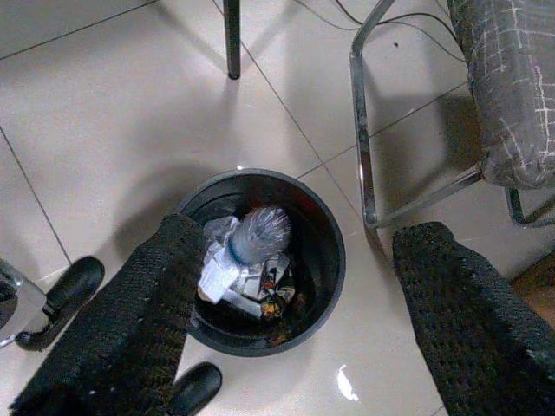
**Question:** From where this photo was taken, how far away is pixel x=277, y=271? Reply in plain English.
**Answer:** The camera is 25 inches from pixel x=277, y=271.

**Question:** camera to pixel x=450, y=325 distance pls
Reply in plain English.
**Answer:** It's 3 inches away.

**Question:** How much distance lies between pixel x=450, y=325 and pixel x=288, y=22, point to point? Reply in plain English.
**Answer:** Estimated: 35 inches.

